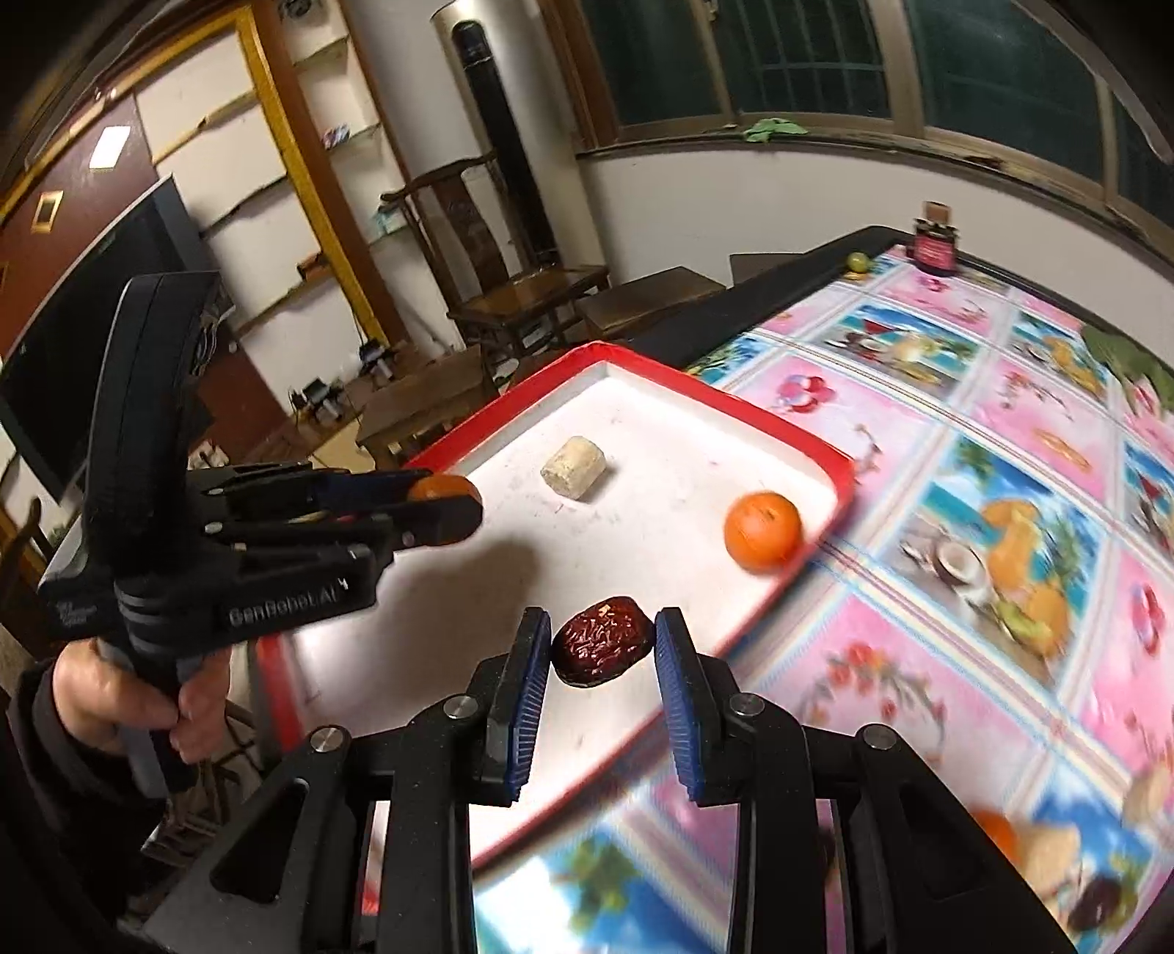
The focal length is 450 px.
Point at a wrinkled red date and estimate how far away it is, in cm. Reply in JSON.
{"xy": [609, 637], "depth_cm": 11.9}
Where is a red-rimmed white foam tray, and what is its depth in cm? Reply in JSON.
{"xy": [682, 445], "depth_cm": 26.5}
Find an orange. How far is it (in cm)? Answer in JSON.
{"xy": [764, 528], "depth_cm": 18.5}
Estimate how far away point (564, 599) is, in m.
0.214
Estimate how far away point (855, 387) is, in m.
0.278
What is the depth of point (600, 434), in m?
0.286
